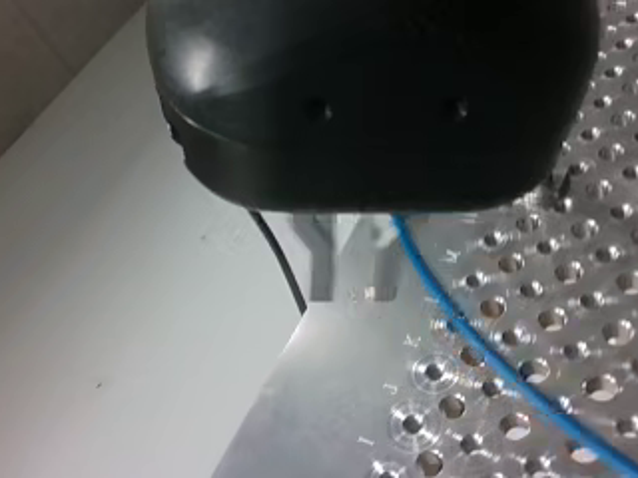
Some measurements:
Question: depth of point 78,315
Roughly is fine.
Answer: 140 cm

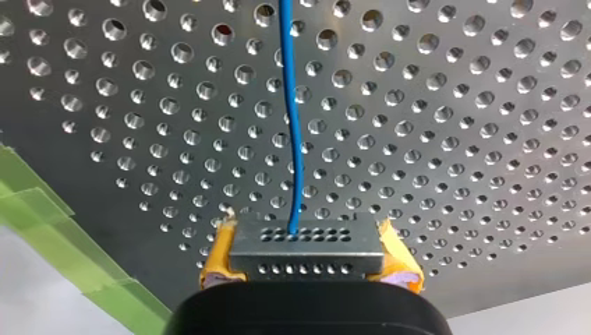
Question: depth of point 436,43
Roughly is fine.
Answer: 19 cm

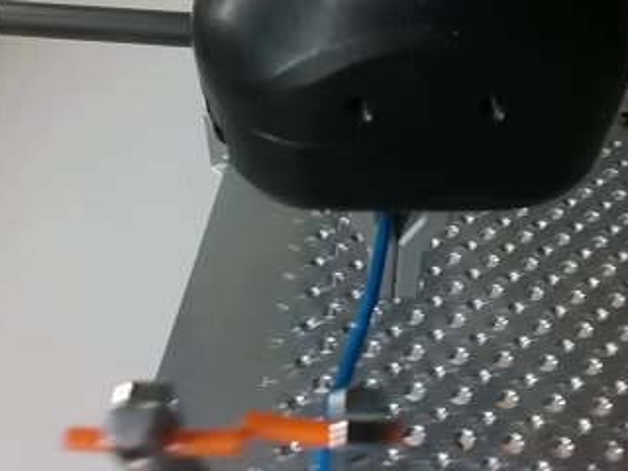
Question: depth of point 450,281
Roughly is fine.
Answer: 30 cm

